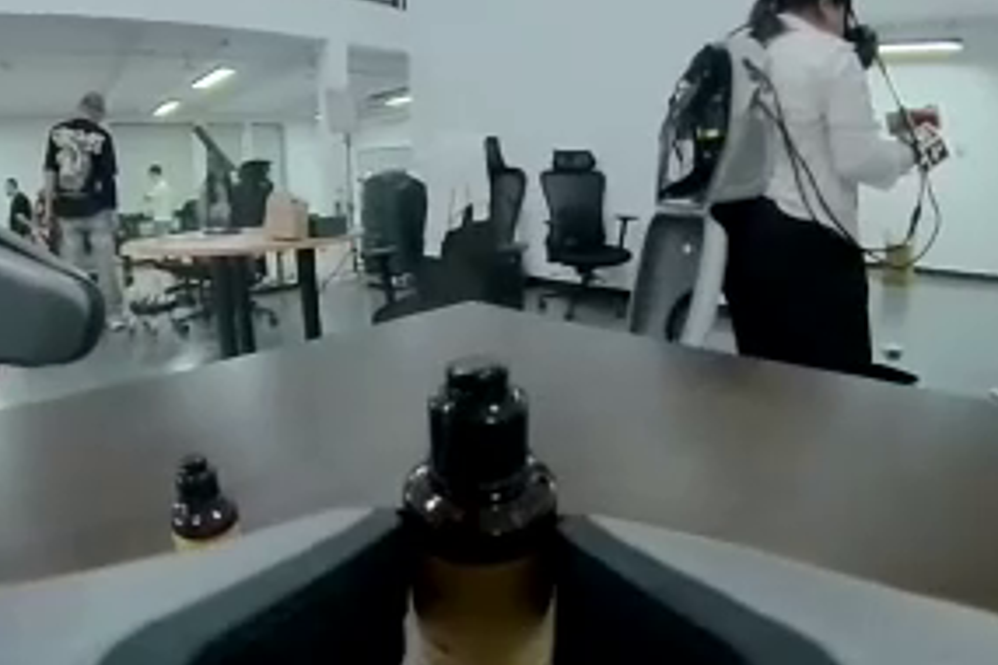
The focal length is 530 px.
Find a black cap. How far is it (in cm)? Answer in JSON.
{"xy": [474, 418], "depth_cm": 9.3}
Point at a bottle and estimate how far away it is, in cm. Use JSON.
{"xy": [484, 502], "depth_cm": 9.4}
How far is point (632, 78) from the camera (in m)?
3.519
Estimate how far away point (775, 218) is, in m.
1.058
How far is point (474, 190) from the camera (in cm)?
221.1
